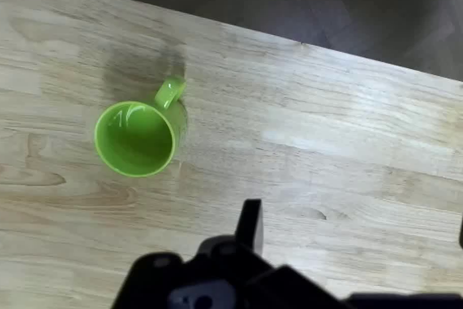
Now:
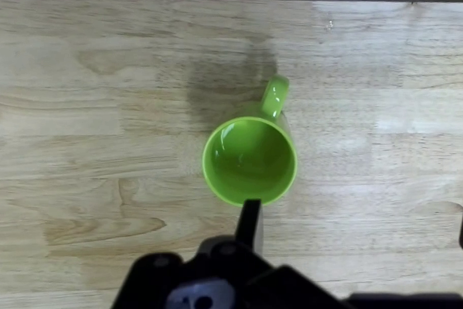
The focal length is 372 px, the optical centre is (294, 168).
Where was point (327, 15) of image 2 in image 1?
[232, 37]
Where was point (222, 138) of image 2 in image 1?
[127, 116]
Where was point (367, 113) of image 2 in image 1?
[255, 122]
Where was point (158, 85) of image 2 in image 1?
[79, 61]
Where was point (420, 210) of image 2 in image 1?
[289, 211]
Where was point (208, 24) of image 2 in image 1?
[131, 20]
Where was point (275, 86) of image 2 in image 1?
[170, 83]
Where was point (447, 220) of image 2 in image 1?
[310, 223]
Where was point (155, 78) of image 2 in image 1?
[78, 54]
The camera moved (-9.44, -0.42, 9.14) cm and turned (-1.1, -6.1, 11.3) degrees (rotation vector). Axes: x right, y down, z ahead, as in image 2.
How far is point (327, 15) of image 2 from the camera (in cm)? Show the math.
In image 1: (232, 37)
Lens distortion: small
With the camera's turn undone = (232, 37) rotated by (1.1, 6.1, -11.3) degrees = (247, 42)
Shift in x = 247 - 327 = -80 px
Pixels from centre = 247 - 294 = -47 px
Depth = (focal length × move right - pixels from centre × move ahead) / shift = (372 × (-9.44) - (-47) × 9.14) / (-80) = (-3511.68 - (-429.58)) / (-80) = -3082.1 / (-80) = 38.5 cm
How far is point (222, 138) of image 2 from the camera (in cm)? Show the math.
In image 1: (127, 116)
Lens distortion: small
With the camera's turn undone = (127, 116) rotated by (1.1, 6.1, -11.3) degrees = (165, 140)
Shift in x = 165 - 222 = -57 px
Pixels from centre = 165 - 294 = -129 px
Depth = (focal length × move right - pixels from centre × move ahead) / shift = (372 × (-9.44) - (-129) × 9.14) / (-57) = (-3511.68 - (-1179.06)) / (-57) = -2332.62 / (-57) = 40.9 cm
